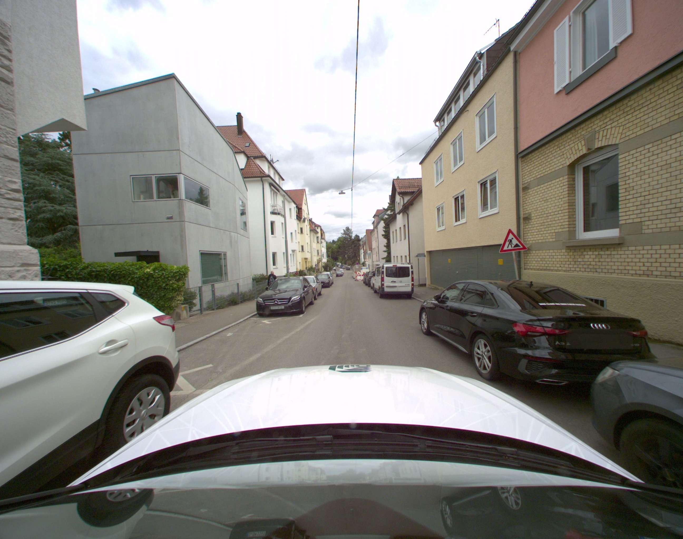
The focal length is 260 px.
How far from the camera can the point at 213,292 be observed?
13.2 metres

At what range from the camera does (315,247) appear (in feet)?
198

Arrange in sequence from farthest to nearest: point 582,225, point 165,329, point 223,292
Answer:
point 223,292, point 582,225, point 165,329

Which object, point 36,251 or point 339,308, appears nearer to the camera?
point 36,251

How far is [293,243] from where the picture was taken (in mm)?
34850

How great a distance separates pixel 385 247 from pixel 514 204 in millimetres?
37585

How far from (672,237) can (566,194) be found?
2482 mm

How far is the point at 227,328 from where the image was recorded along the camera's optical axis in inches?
313

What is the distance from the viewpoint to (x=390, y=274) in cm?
1439

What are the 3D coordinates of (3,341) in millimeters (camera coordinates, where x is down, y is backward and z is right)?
(571, -2019, -2706)

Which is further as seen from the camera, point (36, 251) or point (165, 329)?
point (36, 251)

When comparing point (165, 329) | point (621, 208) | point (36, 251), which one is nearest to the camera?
point (165, 329)

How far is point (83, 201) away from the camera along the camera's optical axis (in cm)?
1106

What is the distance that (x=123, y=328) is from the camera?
2188 millimetres

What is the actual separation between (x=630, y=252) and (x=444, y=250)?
10.4m

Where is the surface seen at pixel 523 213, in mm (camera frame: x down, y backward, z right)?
(-1718, -8161, 5666)

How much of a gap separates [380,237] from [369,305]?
117 ft

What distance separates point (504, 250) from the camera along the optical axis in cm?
806

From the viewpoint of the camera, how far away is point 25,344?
6.92 feet

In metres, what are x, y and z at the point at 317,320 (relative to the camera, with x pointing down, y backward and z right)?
(1.70, -8.43, -0.97)

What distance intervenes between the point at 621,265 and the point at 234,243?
1657 cm

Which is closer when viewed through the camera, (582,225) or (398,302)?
(582,225)

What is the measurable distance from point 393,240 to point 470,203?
1923 cm
